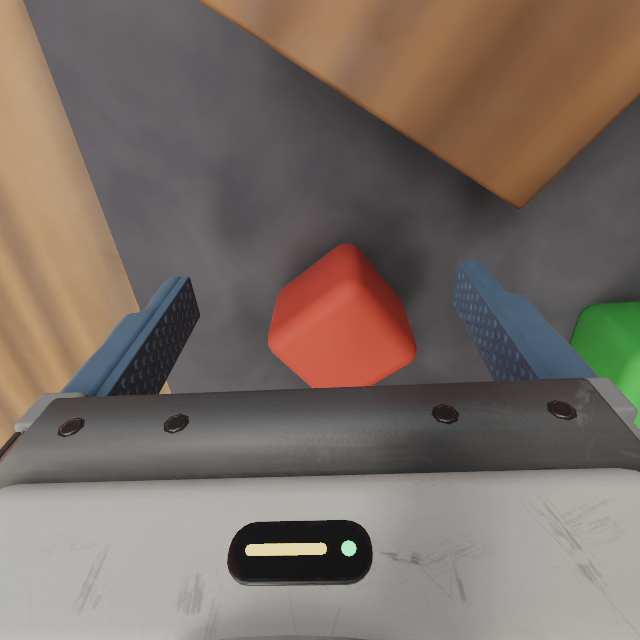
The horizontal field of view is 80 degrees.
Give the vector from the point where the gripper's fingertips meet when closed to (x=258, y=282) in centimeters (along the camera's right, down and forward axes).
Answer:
(-3.5, -0.8, 4.8)

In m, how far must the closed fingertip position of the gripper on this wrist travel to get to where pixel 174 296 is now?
0.059

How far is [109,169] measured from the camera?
180mm

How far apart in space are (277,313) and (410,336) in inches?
2.55

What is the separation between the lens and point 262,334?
9.06 inches

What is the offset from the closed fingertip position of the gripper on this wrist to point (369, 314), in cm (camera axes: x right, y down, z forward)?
(2.0, 1.1, 0.0)

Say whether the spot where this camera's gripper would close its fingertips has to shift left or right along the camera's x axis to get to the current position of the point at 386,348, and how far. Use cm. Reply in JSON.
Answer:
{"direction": "right", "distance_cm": 2.9}

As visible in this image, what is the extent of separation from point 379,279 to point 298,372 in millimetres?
63

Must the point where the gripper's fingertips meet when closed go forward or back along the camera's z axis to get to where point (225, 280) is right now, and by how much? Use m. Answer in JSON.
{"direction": "forward", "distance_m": 0.048}

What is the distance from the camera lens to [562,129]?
122 mm

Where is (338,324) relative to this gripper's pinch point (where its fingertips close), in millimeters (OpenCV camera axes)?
(7, 15, 2)

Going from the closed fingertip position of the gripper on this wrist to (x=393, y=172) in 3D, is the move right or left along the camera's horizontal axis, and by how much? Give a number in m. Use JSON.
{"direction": "right", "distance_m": 0.033}

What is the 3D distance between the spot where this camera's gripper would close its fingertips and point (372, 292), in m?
0.022

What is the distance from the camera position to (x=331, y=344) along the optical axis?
17.1 centimetres

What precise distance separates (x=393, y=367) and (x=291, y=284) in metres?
0.069

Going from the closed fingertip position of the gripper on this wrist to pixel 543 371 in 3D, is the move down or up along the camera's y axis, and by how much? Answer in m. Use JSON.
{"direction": "down", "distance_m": 0.026}

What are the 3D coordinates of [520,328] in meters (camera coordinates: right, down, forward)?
(0.059, 0.002, 0.112)

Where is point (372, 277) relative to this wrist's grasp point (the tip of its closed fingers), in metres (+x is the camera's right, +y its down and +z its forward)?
(0.024, -0.008, 0.021)

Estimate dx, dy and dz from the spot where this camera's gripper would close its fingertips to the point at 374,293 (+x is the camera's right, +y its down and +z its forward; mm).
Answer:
(23, 1, 5)

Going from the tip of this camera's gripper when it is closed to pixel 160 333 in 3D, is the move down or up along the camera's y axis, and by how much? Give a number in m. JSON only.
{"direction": "down", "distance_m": 0.018}
